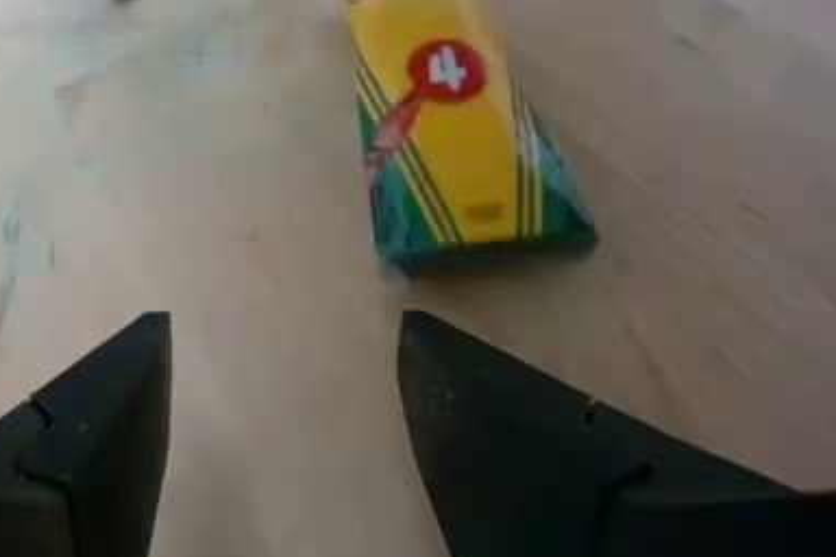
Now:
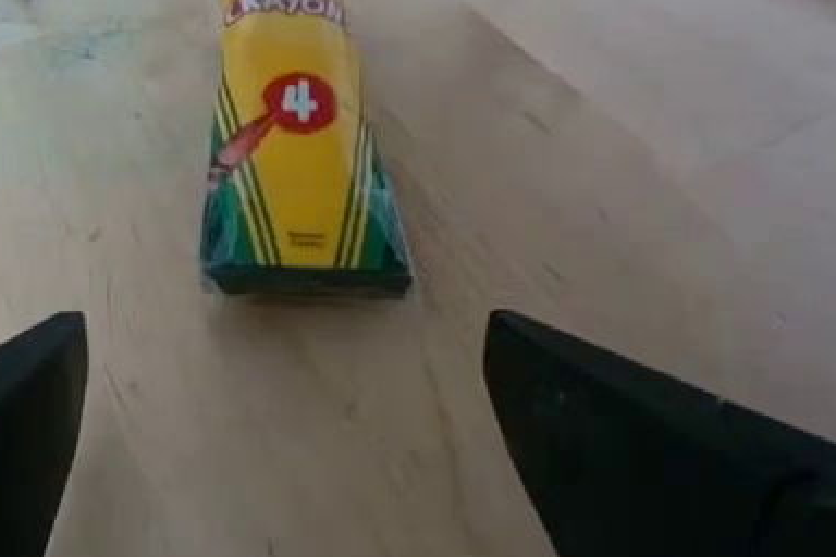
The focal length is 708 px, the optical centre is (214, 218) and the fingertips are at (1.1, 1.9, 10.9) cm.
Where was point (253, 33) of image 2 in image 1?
[382, 7]
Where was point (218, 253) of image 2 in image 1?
[396, 240]
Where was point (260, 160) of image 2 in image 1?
[418, 137]
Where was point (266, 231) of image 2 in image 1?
[441, 210]
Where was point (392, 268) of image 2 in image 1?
[576, 229]
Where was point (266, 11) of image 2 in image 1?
out of view
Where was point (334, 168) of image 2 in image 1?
[496, 134]
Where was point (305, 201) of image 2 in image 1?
[474, 173]
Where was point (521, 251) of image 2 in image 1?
[705, 189]
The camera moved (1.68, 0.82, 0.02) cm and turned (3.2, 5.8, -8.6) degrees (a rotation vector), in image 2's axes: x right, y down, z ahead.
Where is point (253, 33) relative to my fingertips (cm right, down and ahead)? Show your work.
Match in image 1: (382, 7)
Lens distortion: small
Without the rotation = (382, 7) rotated by (-3.2, -5.8, 8.6) degrees = (332, 74)
Parallax in x = 332 - 253 = 79 px
Pixels from centre = 332 - 214 = 118 px
Depth = (focal length * move right - pixels from centre * move ahead) / parallax = (708 * 1.68 - 118 * 0.02) / 79 = (1189.44 - 2.36) / 79 = 1187.08 / 79 = 15.0 cm
Right of the camera = (x - centre x) * depth / focal length = (253 - 214) * 15.0 / 708 = 0.8 cm
Down from the camera = (y - centre y) * depth / focal length = (33 - 218) * 15.0 / 708 = -3.9 cm
Offset = (right, down, depth) - fingertips = (0.8, -3.9, 15.0) - (1.1, 1.9, 10.9) = (-0.3, -5.8, 4.1) cm
Between the fingers? no
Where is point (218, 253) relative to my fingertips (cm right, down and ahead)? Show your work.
Match in image 1: (396, 240)
Lens distortion: small
Without the rotation = (396, 240) rotated by (-3.2, -5.8, 8.6) degrees = (314, 300)
Parallax in x = 314 - 218 = 96 px
Pixels from centre = 314 - 214 = 100 px
Depth = (focal length * move right - pixels from centre * move ahead) / parallax = (708 * 1.68 - 100 * 0.02) / 96 = (1189.44 - 2) / 96 = 1187.44 / 96 = 12.4 cm
Right of the camera = (x - centre x) * depth / focal length = (218 - 214) * 12.4 / 708 = 0.1 cm
Down from the camera = (y - centre y) * depth / focal length = (253 - 218) * 12.4 / 708 = 0.6 cm
Offset = (right, down, depth) - fingertips = (0.1, 0.6, 12.4) - (1.1, 1.9, 10.9) = (-1.0, -1.3, 1.5) cm
Between the fingers? no
